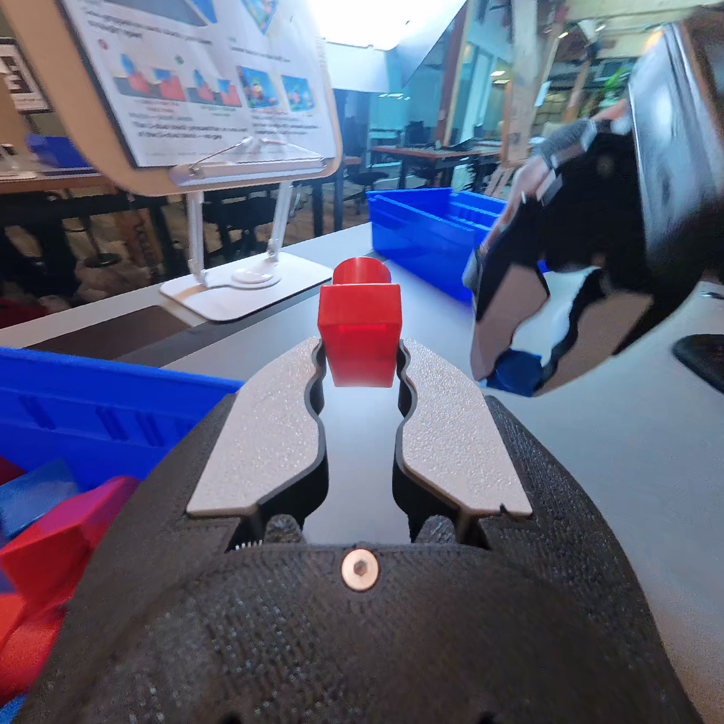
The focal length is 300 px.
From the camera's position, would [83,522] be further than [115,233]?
No

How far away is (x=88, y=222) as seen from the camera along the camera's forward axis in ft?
7.061

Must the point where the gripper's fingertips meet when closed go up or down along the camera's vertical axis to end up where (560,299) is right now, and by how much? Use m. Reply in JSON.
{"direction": "up", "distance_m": 0.089}

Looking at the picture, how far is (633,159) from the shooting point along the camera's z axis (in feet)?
0.409

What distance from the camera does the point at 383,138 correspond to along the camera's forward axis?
4648mm

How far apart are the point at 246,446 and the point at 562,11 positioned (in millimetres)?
7891

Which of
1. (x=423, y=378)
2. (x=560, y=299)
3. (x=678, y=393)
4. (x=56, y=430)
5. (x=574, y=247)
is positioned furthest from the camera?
(x=560, y=299)

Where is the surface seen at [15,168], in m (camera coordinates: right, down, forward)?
(-1.269, -0.707, 1.112)

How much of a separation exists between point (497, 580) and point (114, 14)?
43.8cm

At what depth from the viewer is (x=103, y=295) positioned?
74.52 inches

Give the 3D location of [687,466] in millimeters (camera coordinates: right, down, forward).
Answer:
(262, 84, 244)

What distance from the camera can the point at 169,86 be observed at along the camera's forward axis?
0.283m

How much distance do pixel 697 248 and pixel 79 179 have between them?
63.23 inches

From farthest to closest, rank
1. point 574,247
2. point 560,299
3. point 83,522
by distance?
point 560,299
point 574,247
point 83,522

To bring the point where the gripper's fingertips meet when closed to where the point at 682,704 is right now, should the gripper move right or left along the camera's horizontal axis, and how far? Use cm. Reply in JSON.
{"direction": "right", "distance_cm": 4.3}

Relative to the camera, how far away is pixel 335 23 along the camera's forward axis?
57.0 centimetres

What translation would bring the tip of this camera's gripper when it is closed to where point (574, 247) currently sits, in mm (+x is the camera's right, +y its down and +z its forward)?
(105, -48, 5)

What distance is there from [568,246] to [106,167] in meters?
0.357

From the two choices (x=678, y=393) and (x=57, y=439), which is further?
(x=678, y=393)

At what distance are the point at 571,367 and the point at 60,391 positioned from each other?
0.296 m

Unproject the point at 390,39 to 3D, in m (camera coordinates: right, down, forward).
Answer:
(0.058, -0.650, 0.613)

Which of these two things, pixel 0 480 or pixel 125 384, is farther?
pixel 0 480

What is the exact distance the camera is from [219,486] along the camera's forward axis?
6.7 cm

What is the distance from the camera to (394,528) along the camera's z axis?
19.5cm

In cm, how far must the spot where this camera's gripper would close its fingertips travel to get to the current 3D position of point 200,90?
34.6

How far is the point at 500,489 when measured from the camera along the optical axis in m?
0.067

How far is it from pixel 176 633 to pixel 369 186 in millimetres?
4750
